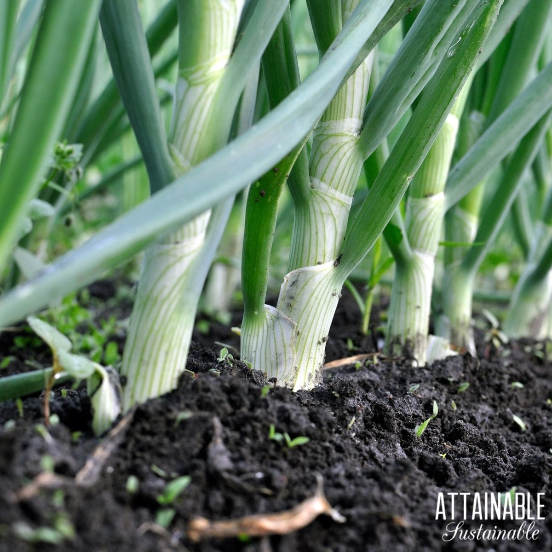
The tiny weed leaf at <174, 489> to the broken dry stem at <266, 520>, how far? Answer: The distance is about 3.4cm.
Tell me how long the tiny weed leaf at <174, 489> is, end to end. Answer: 1.4cm, roughly.
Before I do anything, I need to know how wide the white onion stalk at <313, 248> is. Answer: Something like 2.1cm.
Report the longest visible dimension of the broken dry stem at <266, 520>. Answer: I'd say 5.2cm.
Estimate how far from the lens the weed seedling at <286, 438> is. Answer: Close to 36.2cm.
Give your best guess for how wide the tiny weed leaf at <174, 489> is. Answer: 0.6cm
